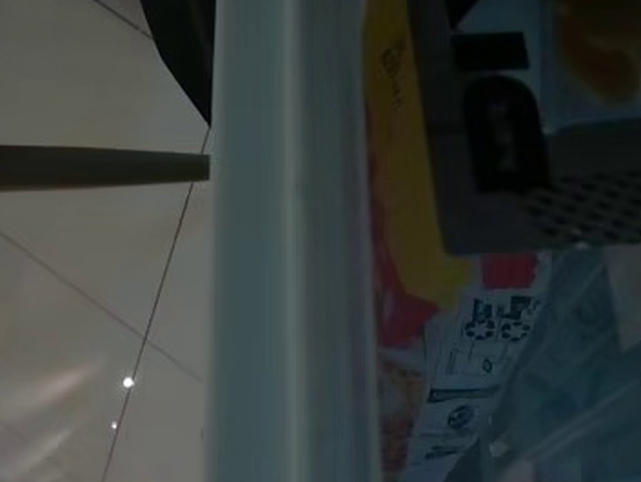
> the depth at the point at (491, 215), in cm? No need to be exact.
6 cm
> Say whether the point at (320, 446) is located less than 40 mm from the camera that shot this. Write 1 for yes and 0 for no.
0
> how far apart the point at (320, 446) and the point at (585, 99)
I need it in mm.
36 mm
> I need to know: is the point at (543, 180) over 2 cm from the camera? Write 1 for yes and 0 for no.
1
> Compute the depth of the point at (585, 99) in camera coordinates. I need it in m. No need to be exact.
0.06 m
